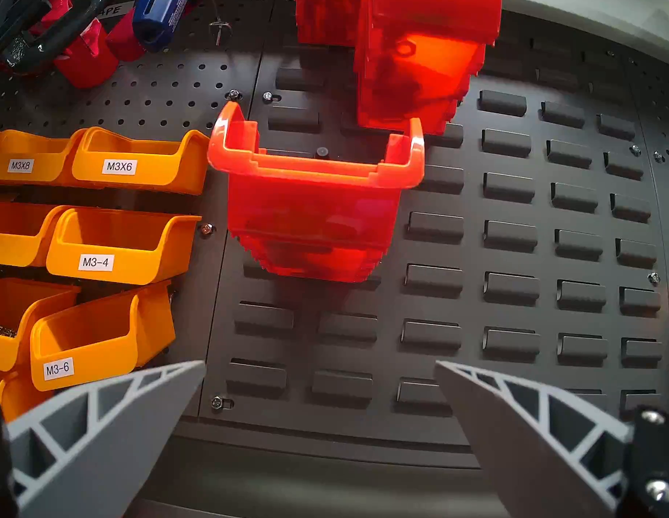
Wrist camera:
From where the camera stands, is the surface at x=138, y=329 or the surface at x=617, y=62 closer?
The surface at x=138, y=329.
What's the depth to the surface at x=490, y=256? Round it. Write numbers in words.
Thirty-three centimetres.
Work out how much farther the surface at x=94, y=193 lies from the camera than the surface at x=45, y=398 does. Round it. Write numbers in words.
Nine centimetres.
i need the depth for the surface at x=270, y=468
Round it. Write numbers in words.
Twenty-eight centimetres.
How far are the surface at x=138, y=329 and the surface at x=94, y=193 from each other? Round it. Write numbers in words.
Nineteen centimetres.
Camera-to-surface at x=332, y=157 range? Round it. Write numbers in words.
Thirty-five centimetres.
